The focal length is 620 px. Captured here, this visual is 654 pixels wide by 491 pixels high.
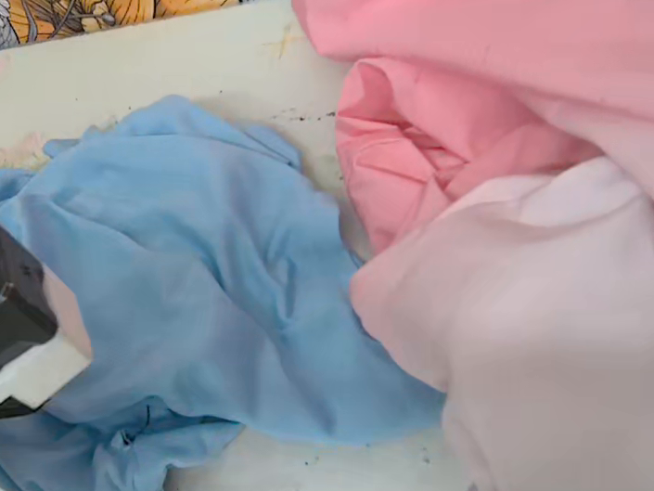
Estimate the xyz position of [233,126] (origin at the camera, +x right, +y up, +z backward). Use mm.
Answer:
(-71, 79, -448)

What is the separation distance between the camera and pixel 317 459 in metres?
0.309

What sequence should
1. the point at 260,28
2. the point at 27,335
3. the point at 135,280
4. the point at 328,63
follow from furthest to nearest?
the point at 260,28
the point at 328,63
the point at 135,280
the point at 27,335

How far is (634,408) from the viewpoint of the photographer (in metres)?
0.179

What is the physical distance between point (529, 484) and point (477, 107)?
19.1 cm

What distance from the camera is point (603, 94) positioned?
0.231 m

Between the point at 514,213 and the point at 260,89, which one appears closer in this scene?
the point at 514,213

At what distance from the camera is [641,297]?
0.192m

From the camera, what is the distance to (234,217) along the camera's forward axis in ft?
1.161

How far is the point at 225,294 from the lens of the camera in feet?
1.062

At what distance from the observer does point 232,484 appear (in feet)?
1.025

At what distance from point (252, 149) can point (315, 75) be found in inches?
3.52

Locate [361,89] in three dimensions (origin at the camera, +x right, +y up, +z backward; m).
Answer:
(0.015, 0.079, -0.355)

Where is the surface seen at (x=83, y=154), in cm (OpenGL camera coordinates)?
(-16.5, 5.7, -39.9)

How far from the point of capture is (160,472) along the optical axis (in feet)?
0.927

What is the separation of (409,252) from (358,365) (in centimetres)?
7.6

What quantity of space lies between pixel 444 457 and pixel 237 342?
10.7cm

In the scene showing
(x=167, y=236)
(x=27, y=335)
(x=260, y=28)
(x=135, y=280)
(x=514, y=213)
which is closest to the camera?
(x=27, y=335)

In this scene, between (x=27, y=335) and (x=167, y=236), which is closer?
(x=27, y=335)

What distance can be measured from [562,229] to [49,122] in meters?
0.451

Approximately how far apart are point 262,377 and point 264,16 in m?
0.309

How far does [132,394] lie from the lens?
0.931 feet

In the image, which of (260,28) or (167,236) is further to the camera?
(260,28)
